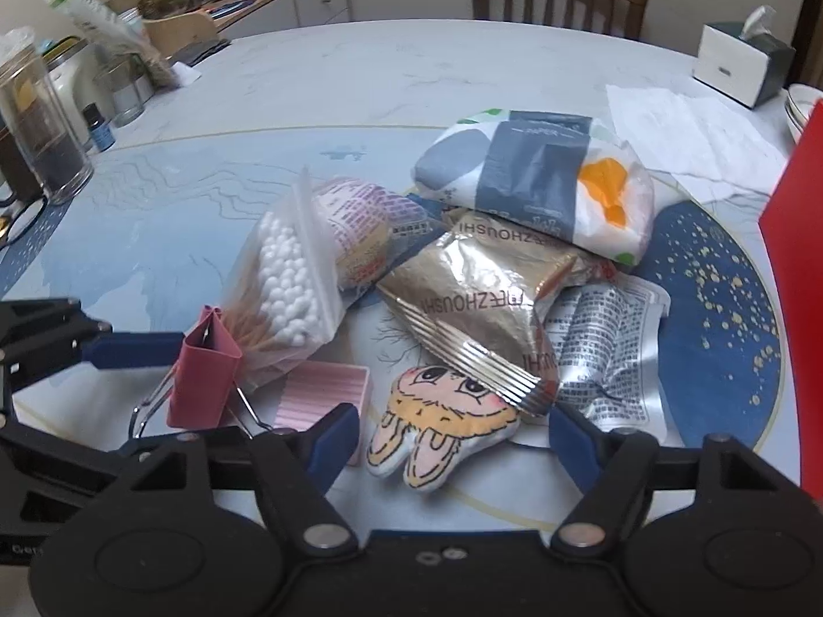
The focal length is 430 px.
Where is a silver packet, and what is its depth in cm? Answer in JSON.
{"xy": [476, 294], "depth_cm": 16.8}
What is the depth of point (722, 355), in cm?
19.3
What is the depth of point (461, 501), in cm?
15.9
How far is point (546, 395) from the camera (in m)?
0.158
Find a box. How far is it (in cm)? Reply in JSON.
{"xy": [748, 71], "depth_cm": 33.7}
